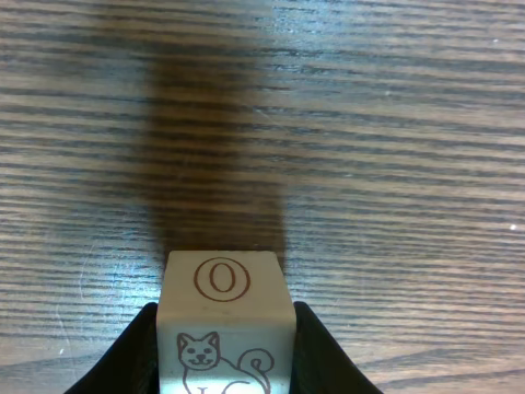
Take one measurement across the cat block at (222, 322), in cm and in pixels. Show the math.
Real size ≈ 3.0 cm
Edges: (156, 322), (295, 322)
Apparent size = 295 - 156 = 139 px
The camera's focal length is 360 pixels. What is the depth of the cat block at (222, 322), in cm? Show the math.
Depth = focal length · real size / apparent size = 360 · 3.0 / 139 = 7.8 cm
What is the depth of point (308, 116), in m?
0.09
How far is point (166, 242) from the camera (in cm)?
10.2
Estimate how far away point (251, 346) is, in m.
0.08
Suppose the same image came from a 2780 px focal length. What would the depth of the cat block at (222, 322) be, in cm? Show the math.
Depth = focal length · real size / apparent size = 2780 · 3.0 / 139 = 60.0 cm
